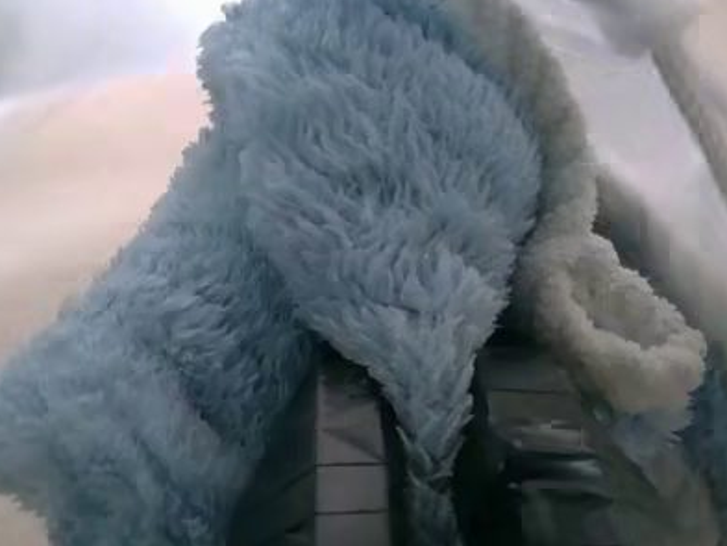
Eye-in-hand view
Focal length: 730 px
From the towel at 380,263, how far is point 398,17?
about 3.0cm
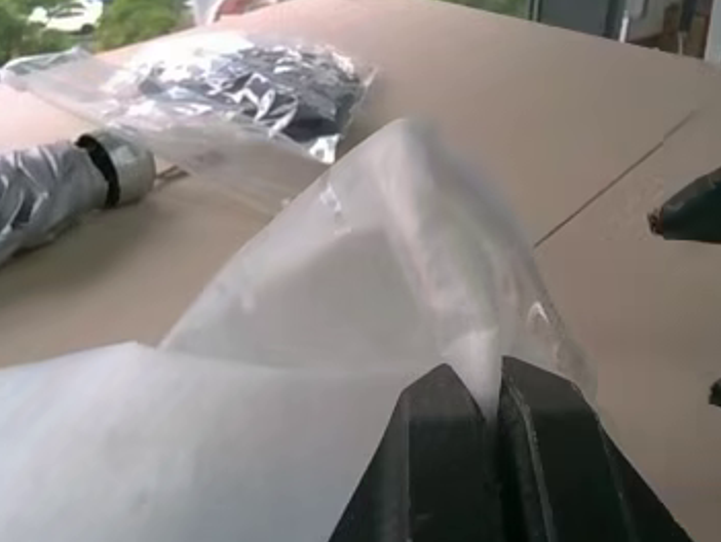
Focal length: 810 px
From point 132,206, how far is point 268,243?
about 32.3cm
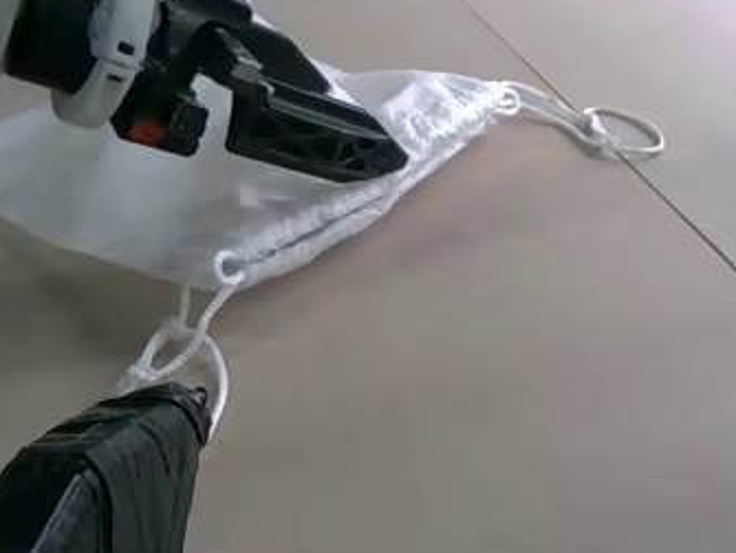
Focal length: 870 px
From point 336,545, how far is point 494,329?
about 9.4cm
